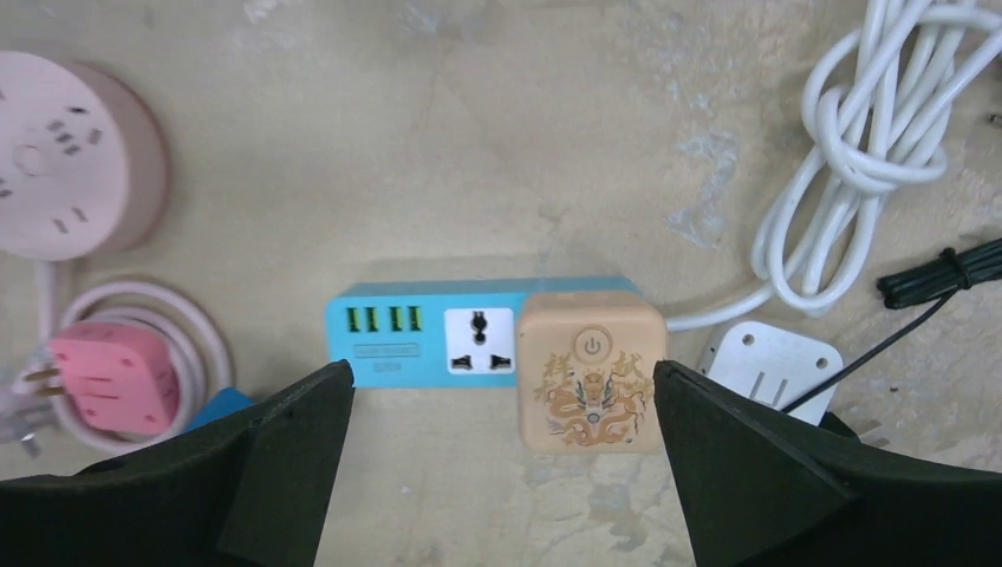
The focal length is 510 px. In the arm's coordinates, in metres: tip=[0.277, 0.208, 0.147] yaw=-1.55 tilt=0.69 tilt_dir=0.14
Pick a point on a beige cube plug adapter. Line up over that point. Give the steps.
Beige cube plug adapter: at (593, 333)
Spot straight below the gripper: (516, 345)
Error right in the image ≈ 0.028 m
Error up in the image ≈ 0.005 m
Image right, in the arm's axes = (cos(yaw), sin(yaw)) = (cos(-1.55), sin(-1.55)) = (0.021, -1.000)
Image up, in the arm's axes = (-sin(yaw), cos(yaw)) = (1.000, 0.021)
Move = error right × image right + error up × image up = 0.028 × (0.021, -1.000) + 0.005 × (1.000, 0.021) = (0.006, -0.028) m
New position = tip + move = (0.277, 0.208) + (0.006, -0.028) = (0.283, 0.180) m
Length of the move = √(0.006² + (-0.028)²) = 0.029 m
Lined up before the move (within 0.02 m)? 0.029 ≥ 0.02, so no
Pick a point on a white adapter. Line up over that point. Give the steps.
White adapter: at (82, 147)
Spot straight below the gripper: (516, 345)
Error right in the image ≈ -0.216 m
Error up in the image ≈ 0.082 m
Image right, in the arm's axes = (cos(yaw), sin(yaw)) = (cos(-1.55), sin(-1.55)) = (0.021, -1.000)
Image up, in the arm's axes = (-sin(yaw), cos(yaw)) = (1.000, 0.021)
Move = error right × image right + error up × image up = -0.216 × (0.021, -1.000) + 0.082 × (1.000, 0.021) = (0.077, 0.218) m
New position = tip + move = (0.277, 0.208) + (0.077, 0.218) = (0.354, 0.426) m
Length of the move = √(0.077² + 0.218²) = 0.231 m
Lined up before the move (within 0.02 m)? 0.231 ≥ 0.02, so no
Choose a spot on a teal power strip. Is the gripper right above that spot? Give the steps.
Teal power strip: at (422, 333)
Spot straight below the gripper: (516, 345)
Error right in the image ≈ -0.052 m
Error up in the image ≈ -0.010 m, after correcting for the viewing angle (in raw pixels, the point is above the landing spot)
Image right, in the arm's axes = (cos(yaw), sin(yaw)) = (cos(-1.55), sin(-1.55)) = (0.021, -1.000)
Image up, in the arm's axes = (-sin(yaw), cos(yaw)) = (1.000, 0.021)
Move = error right × image right + error up × image up = -0.052 × (0.021, -1.000) + (-0.010) × (1.000, 0.021) = (-0.011, 0.052) m
New position = tip + move = (0.277, 0.208) + (-0.011, 0.052) = (0.266, 0.260) m
Length of the move = √((-0.011)² + 0.052²) = 0.053 m
Lined up (within 0.02 m)? 0.053 ≥ 0.02, so no
